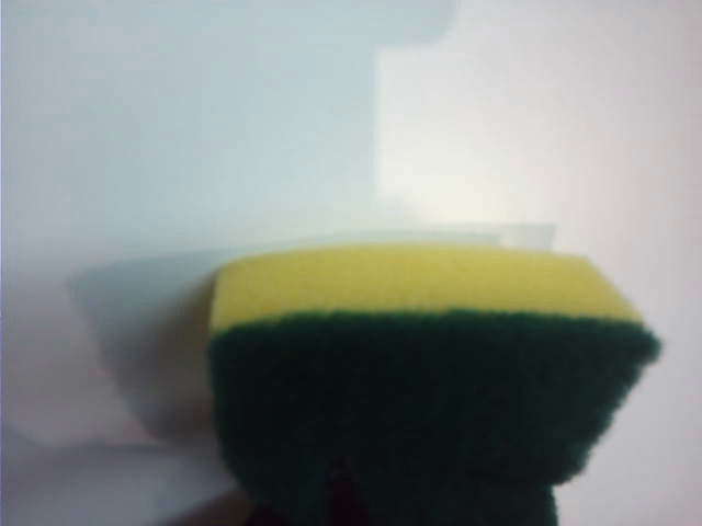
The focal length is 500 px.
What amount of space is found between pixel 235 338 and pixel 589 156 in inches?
2.86

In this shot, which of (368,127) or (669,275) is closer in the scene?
(368,127)

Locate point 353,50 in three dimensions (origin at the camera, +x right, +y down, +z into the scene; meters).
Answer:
(-0.001, -0.032, 0.075)

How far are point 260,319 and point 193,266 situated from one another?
1.7 cm

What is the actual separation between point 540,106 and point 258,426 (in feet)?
0.232

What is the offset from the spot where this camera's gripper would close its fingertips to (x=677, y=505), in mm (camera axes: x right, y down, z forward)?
(95, 28, 40)

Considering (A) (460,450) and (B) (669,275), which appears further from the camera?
(B) (669,275)

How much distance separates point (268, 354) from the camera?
0.221 feet

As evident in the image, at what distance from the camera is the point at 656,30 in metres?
0.091

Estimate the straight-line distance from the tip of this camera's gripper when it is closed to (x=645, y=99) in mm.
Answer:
94

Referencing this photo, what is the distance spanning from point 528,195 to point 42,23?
0.259ft

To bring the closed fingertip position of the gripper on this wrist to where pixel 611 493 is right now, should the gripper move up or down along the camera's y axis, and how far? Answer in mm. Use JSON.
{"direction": "down", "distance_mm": 19}

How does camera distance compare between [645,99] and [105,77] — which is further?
[645,99]

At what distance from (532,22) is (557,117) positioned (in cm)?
1.7

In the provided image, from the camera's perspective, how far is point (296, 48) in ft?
0.237

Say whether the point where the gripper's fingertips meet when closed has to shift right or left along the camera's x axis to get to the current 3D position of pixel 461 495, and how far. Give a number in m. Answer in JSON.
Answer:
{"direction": "right", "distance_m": 0.026}

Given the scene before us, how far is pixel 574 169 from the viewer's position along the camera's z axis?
9.4 centimetres

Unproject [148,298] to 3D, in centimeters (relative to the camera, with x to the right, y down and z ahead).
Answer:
(-3.2, 0.5, 7.5)

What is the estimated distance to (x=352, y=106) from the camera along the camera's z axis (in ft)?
0.253

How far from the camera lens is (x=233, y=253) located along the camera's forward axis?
0.255 ft

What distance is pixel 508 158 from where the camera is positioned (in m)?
0.089

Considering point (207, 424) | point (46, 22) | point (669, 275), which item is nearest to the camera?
point (46, 22)

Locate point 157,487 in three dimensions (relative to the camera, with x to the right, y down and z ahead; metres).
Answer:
(-0.034, 0.038, 0.084)

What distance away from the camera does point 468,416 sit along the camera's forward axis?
0.254 ft

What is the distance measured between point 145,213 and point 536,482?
77mm

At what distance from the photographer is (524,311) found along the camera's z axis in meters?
0.078

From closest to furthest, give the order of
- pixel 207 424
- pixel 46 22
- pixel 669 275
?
pixel 46 22 < pixel 207 424 < pixel 669 275
